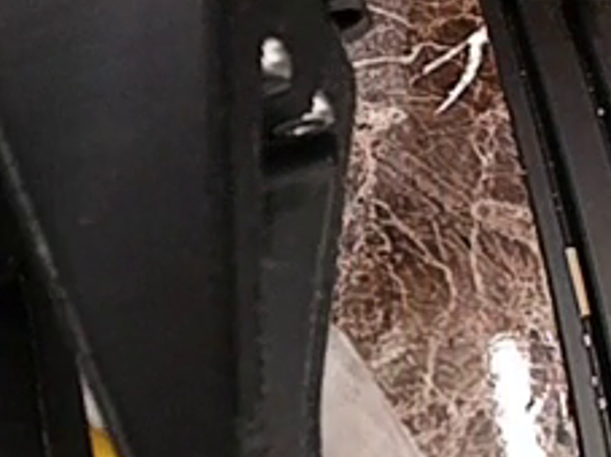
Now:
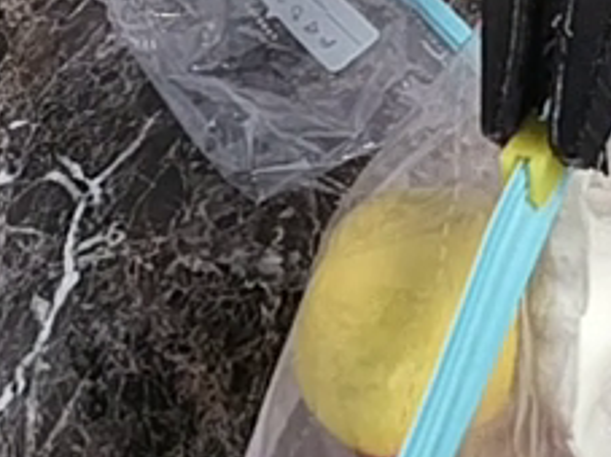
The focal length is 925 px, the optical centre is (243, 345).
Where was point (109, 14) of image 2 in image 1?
out of view
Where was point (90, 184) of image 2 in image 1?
out of view
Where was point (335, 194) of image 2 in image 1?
out of view
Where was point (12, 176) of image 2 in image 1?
out of view
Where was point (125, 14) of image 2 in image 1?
out of view
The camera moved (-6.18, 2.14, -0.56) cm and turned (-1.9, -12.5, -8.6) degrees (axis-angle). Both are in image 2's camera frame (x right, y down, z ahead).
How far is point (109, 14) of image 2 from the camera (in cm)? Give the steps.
Match in image 1: out of view, so can't triangulate
Depth ~ 43.8 cm
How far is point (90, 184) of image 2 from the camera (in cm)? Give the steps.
Match in image 1: out of view, so can't triangulate
Depth ~ 39.5 cm
